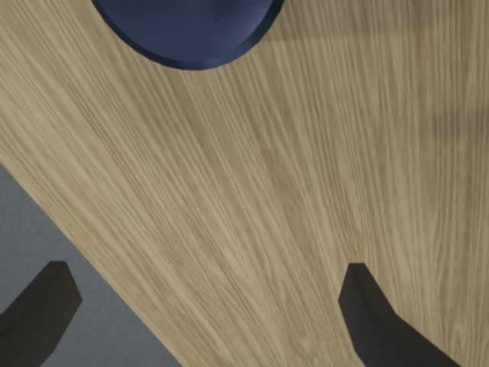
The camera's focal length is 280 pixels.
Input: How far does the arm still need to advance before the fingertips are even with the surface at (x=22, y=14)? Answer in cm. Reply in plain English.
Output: Projected onto the approach axis, the distance from the fingertips to the surface at (x=22, y=14) comes to 16.6cm.
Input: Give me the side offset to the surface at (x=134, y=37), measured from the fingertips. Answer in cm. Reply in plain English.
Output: With respect to the gripper tips, the lateral displacement of the surface at (x=134, y=37) is 2.8cm to the left.
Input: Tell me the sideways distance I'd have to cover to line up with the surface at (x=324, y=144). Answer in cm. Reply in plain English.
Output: Taken left-right from the claw, the surface at (x=324, y=144) is located 8.0cm to the right.
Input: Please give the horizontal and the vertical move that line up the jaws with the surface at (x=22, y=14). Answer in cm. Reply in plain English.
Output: The sideways and vertical offset from the gripper's axis to the surface at (x=22, y=14) is 14.2cm to the left and 7.6cm up.
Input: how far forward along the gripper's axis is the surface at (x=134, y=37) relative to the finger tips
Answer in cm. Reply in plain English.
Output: Along the gripper's pointing direction, the surface at (x=134, y=37) lies ahead of the fingertips by 5.1cm.
